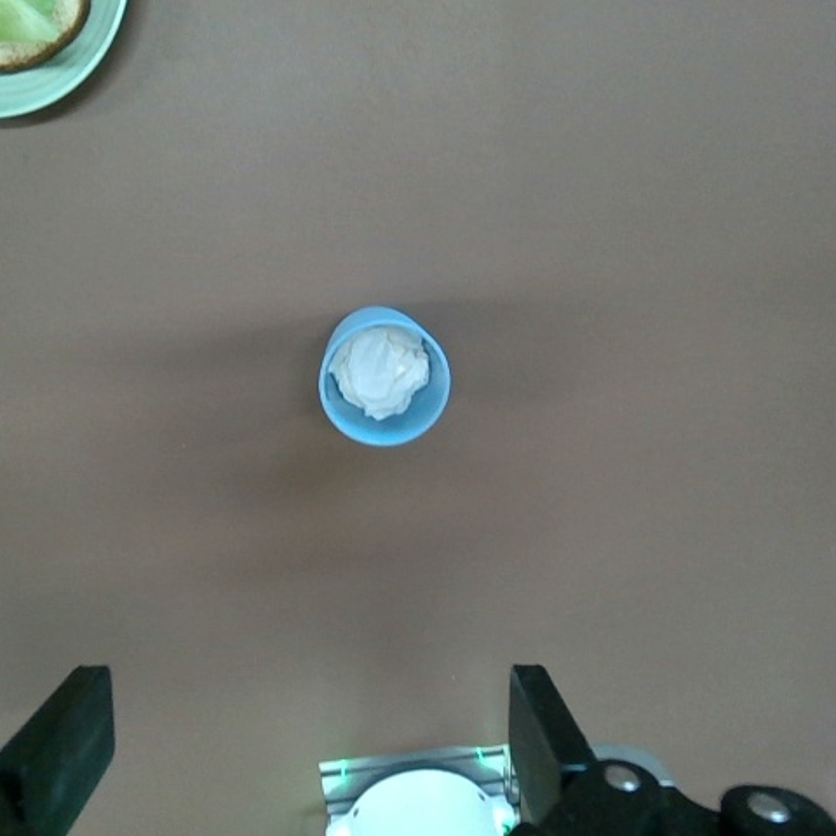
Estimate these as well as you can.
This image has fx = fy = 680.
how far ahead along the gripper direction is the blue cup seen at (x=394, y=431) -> Around 0.279 meters to go.
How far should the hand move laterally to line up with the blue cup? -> About 0.035 meters to the right.
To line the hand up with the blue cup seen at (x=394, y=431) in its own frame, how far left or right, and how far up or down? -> The gripper should go 0.035 meters to the right and 0.034 meters up.
